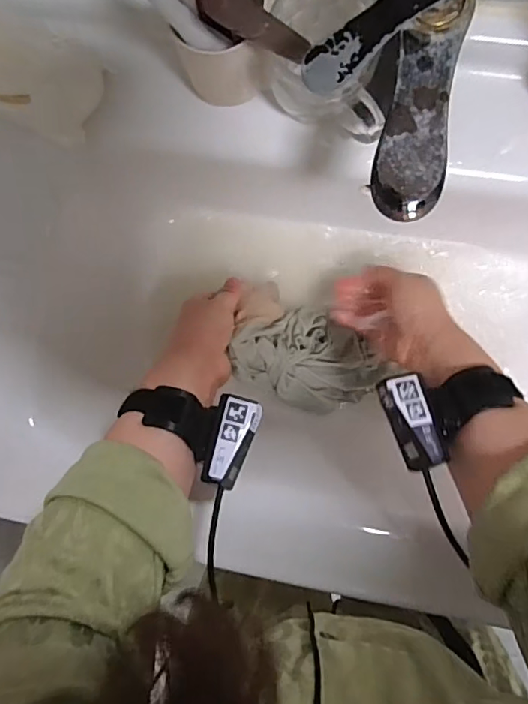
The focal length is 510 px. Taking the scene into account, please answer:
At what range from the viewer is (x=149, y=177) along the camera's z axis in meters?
0.50

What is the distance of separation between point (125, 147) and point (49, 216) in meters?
0.10

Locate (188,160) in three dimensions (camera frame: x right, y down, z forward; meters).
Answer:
(-0.077, -0.194, 0.501)

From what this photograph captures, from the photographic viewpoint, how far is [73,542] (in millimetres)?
316

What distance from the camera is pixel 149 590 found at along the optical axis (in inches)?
13.11

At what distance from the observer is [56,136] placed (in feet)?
1.40

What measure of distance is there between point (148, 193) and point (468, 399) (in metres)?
0.35

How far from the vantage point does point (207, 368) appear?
42.7cm

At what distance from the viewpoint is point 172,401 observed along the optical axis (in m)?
0.40

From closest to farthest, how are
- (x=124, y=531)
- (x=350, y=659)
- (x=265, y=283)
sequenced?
1. (x=350, y=659)
2. (x=124, y=531)
3. (x=265, y=283)

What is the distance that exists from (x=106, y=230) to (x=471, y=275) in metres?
0.39

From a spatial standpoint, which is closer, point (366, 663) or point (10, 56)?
point (366, 663)

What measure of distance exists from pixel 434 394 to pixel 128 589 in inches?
10.15

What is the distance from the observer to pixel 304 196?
0.54 m

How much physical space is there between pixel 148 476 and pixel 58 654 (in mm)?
110

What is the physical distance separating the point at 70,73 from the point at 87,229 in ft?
0.46

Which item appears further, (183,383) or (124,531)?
(183,383)

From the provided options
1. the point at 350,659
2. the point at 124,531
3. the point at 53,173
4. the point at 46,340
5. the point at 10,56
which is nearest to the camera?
the point at 350,659

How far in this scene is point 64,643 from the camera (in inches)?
10.90

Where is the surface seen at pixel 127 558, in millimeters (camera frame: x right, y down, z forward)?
(-87, 130, 328)

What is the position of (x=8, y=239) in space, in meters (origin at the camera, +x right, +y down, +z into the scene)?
(-0.236, -0.104, 0.452)

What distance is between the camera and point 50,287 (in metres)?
0.48
